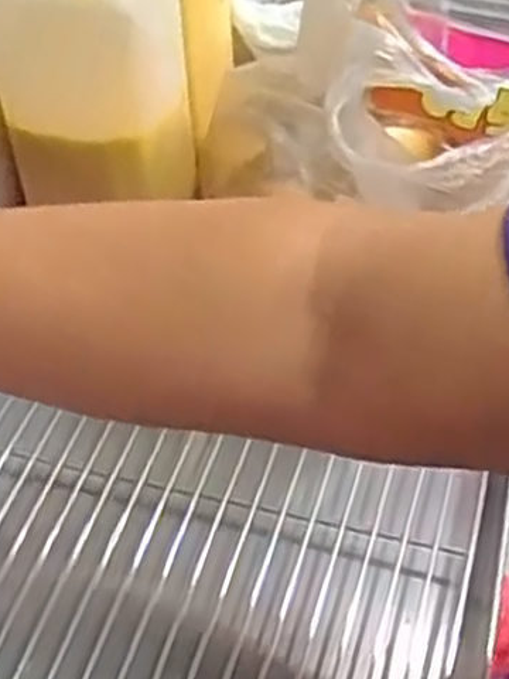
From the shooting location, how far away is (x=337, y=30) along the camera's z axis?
429 mm

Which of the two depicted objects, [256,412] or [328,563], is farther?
[328,563]

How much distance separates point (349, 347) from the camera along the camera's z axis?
1.019 feet

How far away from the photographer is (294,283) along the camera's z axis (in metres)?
0.311

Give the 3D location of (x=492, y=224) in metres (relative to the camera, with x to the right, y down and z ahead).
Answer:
(0.068, -0.033, 0.288)

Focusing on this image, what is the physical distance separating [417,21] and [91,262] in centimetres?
18.0

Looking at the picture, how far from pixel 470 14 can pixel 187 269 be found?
177 mm

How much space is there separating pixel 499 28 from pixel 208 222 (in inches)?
6.69

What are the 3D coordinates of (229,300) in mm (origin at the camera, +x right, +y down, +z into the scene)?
(-8, -12, 319)

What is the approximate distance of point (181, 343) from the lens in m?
0.328

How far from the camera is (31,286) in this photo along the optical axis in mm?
330

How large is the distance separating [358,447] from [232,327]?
0.061 m

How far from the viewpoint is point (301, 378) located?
32.3 centimetres

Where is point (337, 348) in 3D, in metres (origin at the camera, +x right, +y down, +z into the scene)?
(0.025, 0.003, 0.313)

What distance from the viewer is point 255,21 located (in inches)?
24.08

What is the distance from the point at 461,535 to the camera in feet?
1.475

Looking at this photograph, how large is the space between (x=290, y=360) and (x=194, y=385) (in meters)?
0.035

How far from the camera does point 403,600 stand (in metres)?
0.463

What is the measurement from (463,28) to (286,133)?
0.105 meters
